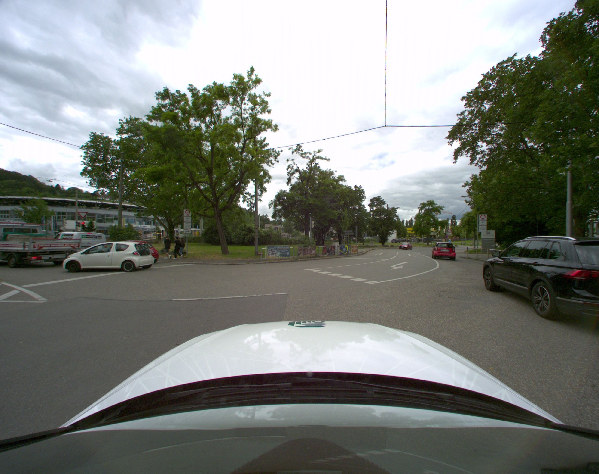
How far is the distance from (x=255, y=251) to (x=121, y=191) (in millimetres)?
19147

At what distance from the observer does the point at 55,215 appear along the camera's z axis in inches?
2819

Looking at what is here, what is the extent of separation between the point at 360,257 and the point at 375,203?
3979 cm

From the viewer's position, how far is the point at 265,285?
293 inches

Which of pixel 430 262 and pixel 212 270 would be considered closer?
pixel 212 270

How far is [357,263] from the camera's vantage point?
14.1 meters

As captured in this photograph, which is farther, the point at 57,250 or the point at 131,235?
the point at 131,235

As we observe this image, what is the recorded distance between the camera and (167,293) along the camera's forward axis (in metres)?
6.38

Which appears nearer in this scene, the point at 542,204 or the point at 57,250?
the point at 57,250

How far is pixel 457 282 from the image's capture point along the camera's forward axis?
7.95m

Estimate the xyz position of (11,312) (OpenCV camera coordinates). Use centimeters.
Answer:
(-616, 159, 473)

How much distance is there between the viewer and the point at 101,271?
10672mm

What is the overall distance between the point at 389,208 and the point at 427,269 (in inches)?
1711

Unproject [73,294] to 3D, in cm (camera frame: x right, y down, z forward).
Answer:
(-635, 160, 618)

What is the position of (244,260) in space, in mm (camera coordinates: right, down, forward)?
(-4603, 1848, 17335)

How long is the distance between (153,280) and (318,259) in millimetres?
12258

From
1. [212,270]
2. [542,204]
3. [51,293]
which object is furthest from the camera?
[542,204]

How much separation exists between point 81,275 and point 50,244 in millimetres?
4682

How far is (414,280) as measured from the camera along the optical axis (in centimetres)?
823

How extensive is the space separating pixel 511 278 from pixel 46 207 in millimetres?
101650

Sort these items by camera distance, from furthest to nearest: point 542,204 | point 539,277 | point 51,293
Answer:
1. point 542,204
2. point 51,293
3. point 539,277

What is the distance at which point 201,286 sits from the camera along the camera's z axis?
731 centimetres

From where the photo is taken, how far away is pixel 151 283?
7807 millimetres
